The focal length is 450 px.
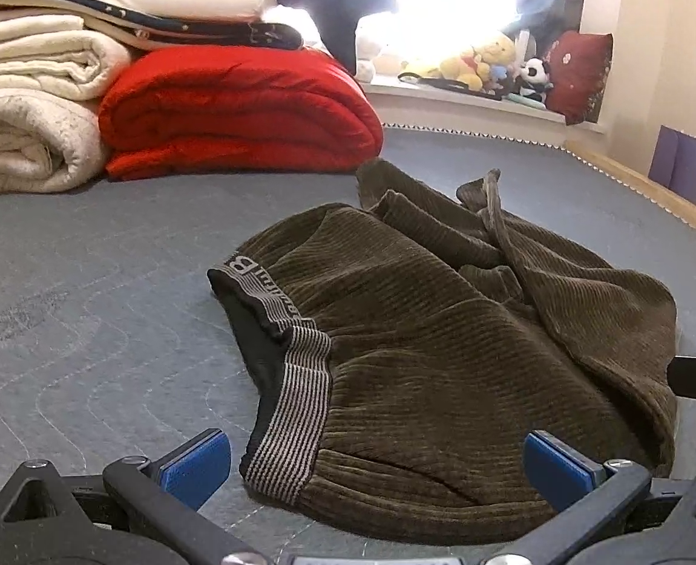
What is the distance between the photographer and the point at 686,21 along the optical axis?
1.276 m

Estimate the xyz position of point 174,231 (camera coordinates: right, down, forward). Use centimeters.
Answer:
(-26.2, -7.9, 66.1)

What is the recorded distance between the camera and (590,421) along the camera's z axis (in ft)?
1.104

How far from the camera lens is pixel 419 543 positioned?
0.252 m

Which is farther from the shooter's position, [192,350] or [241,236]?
[241,236]

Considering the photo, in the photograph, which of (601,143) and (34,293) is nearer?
(34,293)

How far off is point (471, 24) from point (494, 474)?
2074 mm

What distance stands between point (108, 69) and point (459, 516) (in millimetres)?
1034

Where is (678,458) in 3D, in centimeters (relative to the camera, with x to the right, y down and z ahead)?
(29.0, 15.1, 30.6)

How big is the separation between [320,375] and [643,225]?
941 mm

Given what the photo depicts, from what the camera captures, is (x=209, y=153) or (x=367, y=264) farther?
(x=209, y=153)

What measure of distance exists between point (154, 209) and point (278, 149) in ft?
1.034

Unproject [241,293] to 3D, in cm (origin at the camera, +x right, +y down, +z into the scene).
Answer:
(-11.1, 1.1, 47.4)

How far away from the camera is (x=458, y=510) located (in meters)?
0.264

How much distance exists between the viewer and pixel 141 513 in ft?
0.230

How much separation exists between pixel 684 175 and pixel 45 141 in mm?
1971

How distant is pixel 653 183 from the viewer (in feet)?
4.048

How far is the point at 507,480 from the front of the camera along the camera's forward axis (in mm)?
289

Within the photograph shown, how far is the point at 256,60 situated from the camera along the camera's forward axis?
0.860m

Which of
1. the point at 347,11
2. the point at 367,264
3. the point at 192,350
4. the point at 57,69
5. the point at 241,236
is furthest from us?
the point at 347,11

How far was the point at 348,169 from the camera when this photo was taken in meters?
0.997

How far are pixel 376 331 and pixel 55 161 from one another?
84.1 centimetres

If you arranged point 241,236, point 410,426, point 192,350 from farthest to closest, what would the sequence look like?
point 241,236 > point 192,350 > point 410,426
